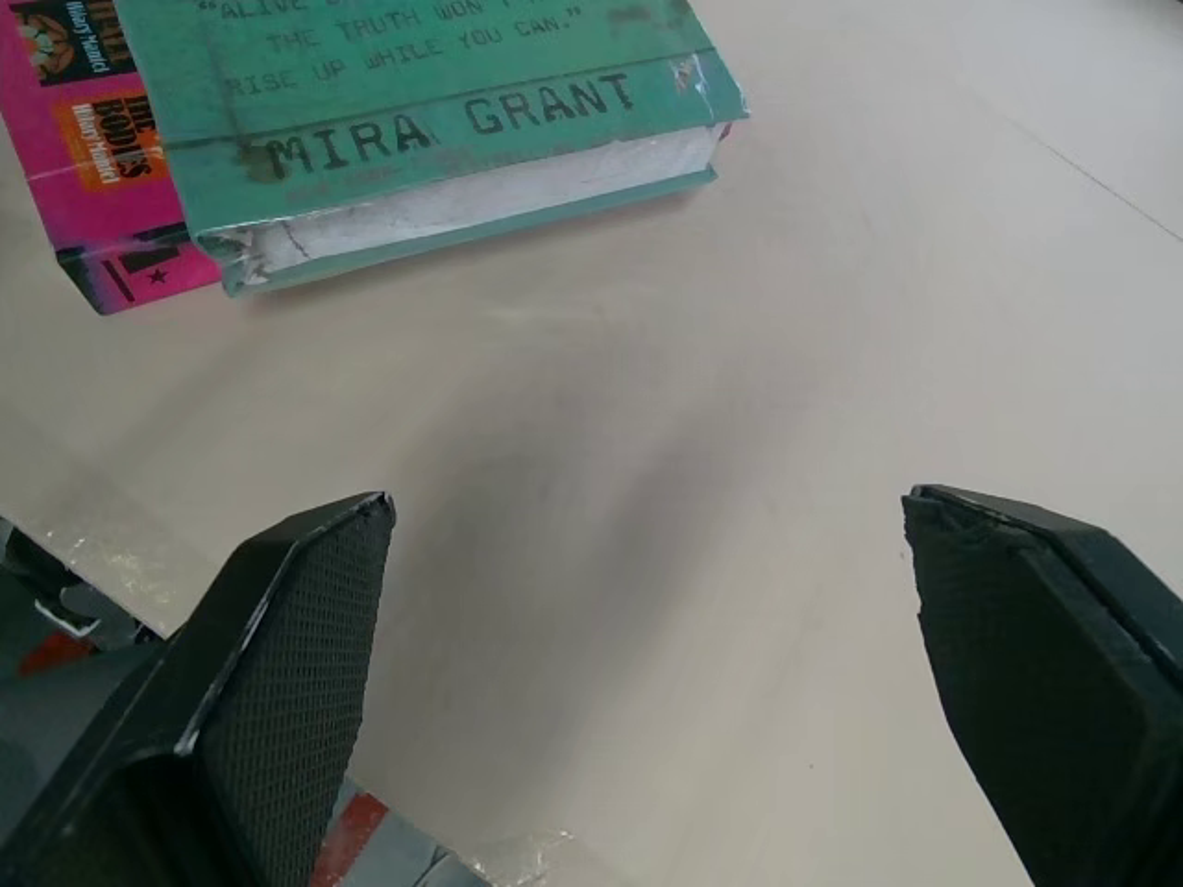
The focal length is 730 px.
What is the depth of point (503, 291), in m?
0.222
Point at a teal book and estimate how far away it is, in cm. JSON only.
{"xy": [342, 133], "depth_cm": 18.3}
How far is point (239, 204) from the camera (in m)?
0.169
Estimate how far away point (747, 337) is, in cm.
23.6
